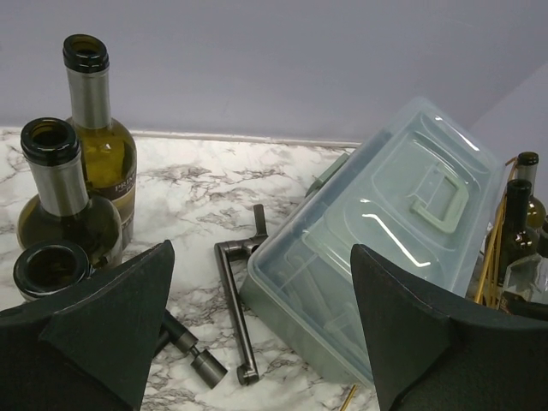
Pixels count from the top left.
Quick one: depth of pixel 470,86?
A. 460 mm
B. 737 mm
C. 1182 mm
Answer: B
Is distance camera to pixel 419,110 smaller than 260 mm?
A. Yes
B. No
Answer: B
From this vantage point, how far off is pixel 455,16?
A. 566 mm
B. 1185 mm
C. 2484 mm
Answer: A
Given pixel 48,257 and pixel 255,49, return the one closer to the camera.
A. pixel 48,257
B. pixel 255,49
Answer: A
